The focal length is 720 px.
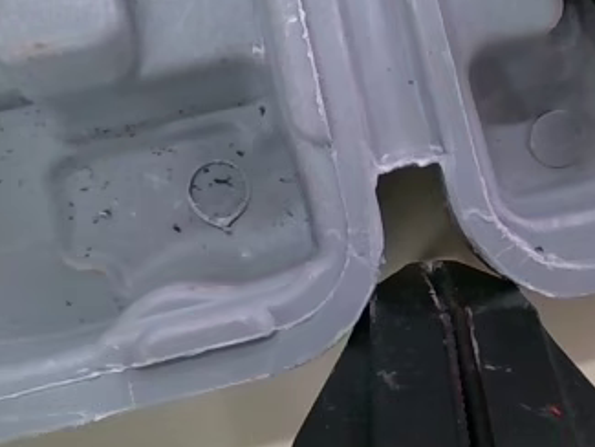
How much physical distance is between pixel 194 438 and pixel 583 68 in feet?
0.237

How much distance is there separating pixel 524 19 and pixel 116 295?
0.063 metres

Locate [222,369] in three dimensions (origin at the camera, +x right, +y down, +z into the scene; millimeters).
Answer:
(-8, 16, 80)

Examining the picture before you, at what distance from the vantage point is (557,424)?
6.4cm

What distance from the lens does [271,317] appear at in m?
0.081

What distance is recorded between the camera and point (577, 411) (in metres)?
0.066

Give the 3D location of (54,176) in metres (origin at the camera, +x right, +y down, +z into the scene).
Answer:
(-0.031, -0.006, 0.095)

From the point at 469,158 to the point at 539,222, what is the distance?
1.1 centimetres

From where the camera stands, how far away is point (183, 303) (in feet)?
0.285

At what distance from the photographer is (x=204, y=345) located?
8.2 centimetres

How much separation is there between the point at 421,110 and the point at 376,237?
17 mm

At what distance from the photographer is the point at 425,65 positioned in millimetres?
86

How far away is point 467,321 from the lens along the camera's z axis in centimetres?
8.2

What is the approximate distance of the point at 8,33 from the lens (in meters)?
0.088

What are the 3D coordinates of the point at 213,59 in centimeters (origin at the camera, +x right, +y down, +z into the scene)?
(-1.0, -2.0, 9.1)

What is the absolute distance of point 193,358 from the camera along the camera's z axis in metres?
0.081

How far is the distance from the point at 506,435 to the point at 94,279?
0.182ft

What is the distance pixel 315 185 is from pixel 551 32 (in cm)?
4.0
